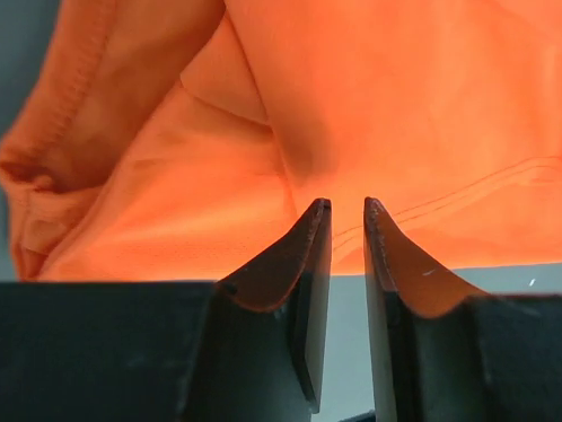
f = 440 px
The approach-axis offset between the TCP and the cloth @ <428, 72> is four centimetres.
For the fingers to line up with the cloth @ <428, 72>, the hand should shift three centimetres to the right.
